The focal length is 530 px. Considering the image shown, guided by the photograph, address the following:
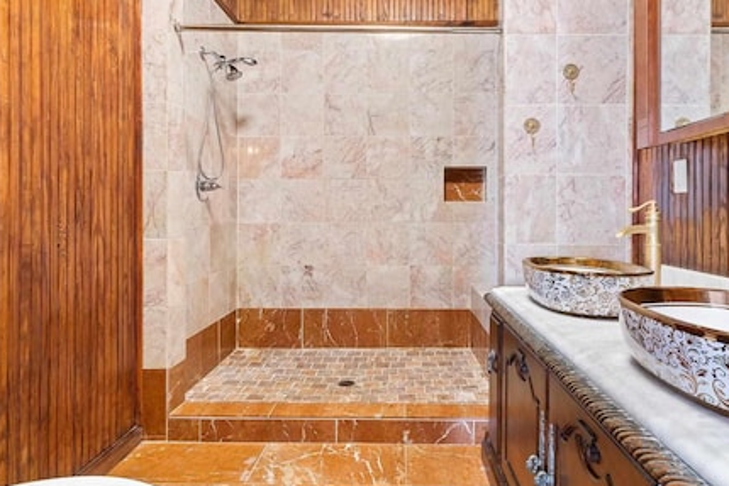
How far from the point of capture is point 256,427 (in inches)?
95.4

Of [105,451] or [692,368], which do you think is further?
[105,451]

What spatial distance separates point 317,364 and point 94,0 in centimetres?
214

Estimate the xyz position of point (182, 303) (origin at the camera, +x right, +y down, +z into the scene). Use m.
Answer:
(-0.85, 0.28, 2.58)

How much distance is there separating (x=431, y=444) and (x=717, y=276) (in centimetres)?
137

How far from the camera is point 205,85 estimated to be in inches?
116

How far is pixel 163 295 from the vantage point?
7.98 feet

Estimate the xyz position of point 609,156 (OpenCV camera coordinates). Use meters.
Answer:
(1.10, -0.39, 2.30)

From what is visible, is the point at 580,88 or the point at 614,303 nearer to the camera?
the point at 614,303

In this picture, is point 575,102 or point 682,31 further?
point 575,102

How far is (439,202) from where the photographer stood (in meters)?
3.44

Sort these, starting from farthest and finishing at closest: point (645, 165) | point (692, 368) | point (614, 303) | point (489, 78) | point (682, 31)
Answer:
point (489, 78)
point (645, 165)
point (682, 31)
point (614, 303)
point (692, 368)

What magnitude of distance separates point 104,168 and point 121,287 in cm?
50

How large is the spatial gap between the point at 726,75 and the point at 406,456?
181cm

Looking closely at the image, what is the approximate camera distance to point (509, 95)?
234 cm

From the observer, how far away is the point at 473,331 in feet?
11.1

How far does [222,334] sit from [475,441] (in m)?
1.66

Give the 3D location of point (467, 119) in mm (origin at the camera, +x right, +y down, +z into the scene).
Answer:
(670, -806, 3389)

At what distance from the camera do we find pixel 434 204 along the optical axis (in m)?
3.44

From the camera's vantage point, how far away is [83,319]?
6.59 feet

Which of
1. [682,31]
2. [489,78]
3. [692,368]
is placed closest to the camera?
[692,368]

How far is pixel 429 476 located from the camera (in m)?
2.11

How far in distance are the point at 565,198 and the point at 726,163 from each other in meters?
0.92
